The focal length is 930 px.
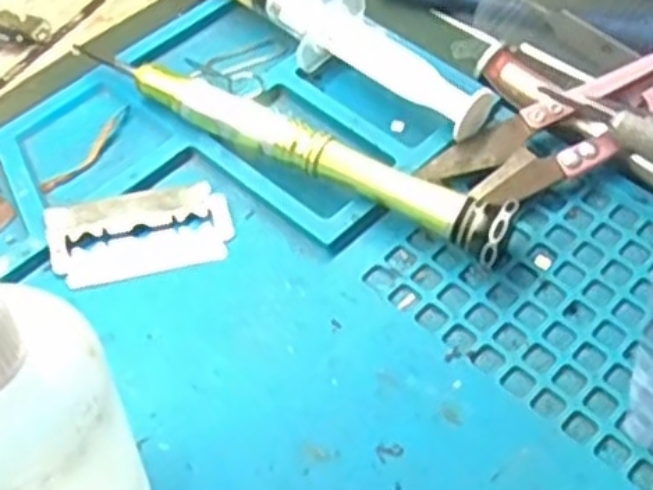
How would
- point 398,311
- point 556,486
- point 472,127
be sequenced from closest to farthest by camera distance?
point 556,486 < point 398,311 < point 472,127

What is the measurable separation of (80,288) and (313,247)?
0.06 metres

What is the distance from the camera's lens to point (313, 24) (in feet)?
0.83

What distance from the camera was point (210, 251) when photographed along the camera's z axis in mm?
222

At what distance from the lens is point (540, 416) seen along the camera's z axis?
19.8cm

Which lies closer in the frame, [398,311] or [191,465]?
[191,465]

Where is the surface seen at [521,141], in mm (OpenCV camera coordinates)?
(49, -26, 235)

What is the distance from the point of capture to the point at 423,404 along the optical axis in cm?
19.9

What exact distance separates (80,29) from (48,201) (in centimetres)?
7.2

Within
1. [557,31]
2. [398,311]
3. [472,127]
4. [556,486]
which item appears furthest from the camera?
[557,31]

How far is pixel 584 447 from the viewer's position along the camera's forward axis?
0.19m

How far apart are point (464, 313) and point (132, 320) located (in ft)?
0.25

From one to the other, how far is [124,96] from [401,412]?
115mm

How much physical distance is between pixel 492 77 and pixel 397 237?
0.192 ft

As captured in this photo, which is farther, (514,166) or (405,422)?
(514,166)

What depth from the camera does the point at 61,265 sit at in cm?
21.6

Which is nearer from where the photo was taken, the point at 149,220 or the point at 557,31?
the point at 149,220

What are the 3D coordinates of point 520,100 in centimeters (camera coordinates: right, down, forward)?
(5.1, -3.8, 24.6)

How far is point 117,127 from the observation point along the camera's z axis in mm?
243

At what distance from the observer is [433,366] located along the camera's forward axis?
0.20 metres

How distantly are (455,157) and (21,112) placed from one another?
4.61 inches

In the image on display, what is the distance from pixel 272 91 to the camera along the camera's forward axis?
253mm

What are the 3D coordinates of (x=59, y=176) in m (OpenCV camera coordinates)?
(-0.067, -0.017, 0.232)
